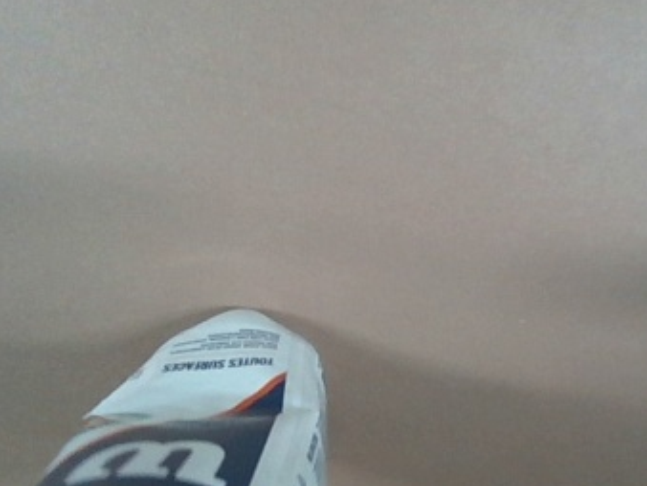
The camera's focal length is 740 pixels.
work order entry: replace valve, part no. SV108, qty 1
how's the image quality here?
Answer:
a bit soft and grainy
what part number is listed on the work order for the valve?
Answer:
SV108
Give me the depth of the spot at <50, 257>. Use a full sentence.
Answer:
From where the picture was taken, the spot at <50, 257> is about 35.0 centimetres away.
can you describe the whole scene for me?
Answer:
a white printed package with dark blue and orange on it pokes in from the bottom edge, left of center, with its text upside down. the rest of the view is a plain brownish surface with soft shadows and nothing else on it.
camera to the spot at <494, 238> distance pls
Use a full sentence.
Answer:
The image puts the spot at <494, 238> at a depth of 34.2 centimetres.
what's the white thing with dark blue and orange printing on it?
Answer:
a printed package or packet
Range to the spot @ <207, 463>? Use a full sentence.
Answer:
The camera is separated from the spot @ <207, 463> by 17.2 centimetres.
